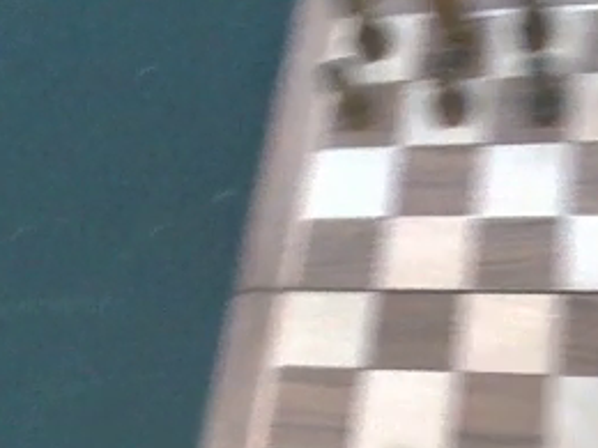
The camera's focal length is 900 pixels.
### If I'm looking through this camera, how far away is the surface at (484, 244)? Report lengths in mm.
It's about 298 mm away.

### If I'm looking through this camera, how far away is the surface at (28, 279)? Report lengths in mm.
It's about 393 mm away.

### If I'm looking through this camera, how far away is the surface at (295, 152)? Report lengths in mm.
It's about 345 mm away.

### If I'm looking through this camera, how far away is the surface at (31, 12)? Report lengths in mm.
It's about 484 mm away.

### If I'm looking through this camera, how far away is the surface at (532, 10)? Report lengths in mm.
It's about 319 mm away.

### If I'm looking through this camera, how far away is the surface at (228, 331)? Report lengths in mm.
It's about 314 mm away.

